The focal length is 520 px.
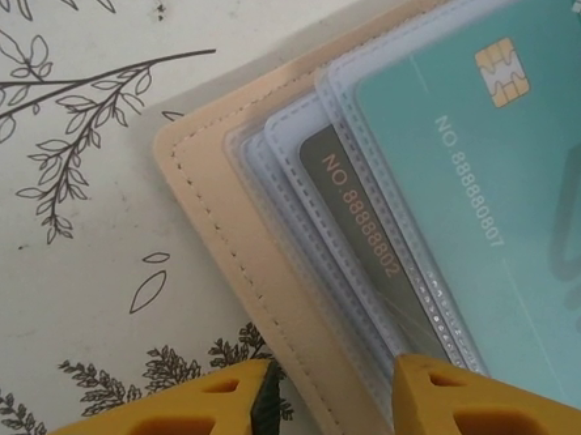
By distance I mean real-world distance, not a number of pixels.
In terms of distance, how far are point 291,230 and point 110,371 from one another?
0.041 metres

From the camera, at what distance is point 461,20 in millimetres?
90

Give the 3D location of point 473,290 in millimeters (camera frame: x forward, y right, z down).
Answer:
(97, 35, 14)

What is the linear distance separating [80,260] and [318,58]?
57 mm

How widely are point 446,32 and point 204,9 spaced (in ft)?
0.145

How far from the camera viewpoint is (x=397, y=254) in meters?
0.094

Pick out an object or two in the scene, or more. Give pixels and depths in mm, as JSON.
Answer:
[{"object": "teal card", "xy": [526, 217], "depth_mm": 97}]

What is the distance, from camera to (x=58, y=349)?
9.4 centimetres

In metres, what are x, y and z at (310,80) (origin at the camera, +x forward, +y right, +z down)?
(0.095, 0.004, -0.026)

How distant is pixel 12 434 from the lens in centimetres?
9.4

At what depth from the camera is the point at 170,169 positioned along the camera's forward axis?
0.094 meters

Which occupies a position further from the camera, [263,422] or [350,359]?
[350,359]

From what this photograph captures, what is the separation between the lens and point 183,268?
97mm

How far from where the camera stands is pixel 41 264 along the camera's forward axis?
92 millimetres

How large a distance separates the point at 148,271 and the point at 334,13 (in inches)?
2.37

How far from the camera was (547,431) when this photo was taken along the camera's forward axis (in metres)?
0.063
